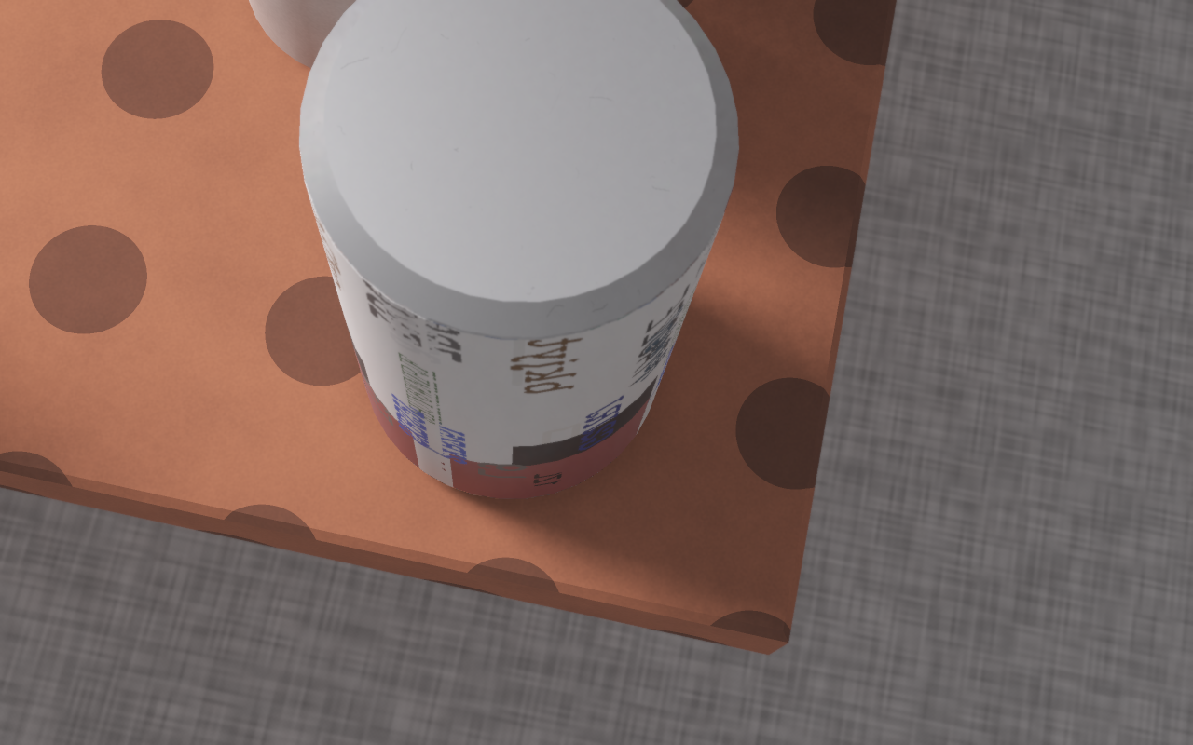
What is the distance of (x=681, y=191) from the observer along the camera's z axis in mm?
220

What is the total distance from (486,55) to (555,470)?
0.342 feet

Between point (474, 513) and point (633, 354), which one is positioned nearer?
point (633, 354)

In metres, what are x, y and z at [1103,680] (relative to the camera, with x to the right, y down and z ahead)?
(0.374, 0.228, 1.109)

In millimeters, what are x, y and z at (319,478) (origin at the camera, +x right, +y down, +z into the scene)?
(-61, 23, 328)

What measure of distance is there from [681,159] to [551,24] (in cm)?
2.9

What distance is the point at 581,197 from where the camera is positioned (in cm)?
21.9

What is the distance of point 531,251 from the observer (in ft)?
0.708

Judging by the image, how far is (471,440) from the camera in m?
0.278

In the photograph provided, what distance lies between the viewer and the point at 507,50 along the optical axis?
0.225 meters

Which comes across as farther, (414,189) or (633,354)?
(633,354)

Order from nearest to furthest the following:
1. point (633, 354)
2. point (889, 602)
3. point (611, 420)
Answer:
point (633, 354), point (611, 420), point (889, 602)

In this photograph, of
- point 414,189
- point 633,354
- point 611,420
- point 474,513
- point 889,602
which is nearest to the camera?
point 414,189

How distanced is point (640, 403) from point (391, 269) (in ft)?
0.294

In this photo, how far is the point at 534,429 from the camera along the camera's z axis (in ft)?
0.878

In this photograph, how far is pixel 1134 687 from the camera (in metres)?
1.109

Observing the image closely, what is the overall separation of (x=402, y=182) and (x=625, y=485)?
5.14 inches

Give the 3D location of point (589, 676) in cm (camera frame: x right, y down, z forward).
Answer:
(-0.5, 22.0, 108.5)

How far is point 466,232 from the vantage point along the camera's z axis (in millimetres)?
216

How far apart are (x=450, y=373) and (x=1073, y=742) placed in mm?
970

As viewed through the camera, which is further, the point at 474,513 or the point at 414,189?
the point at 474,513

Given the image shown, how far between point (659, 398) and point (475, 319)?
0.128 meters

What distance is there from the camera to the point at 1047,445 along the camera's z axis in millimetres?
1158
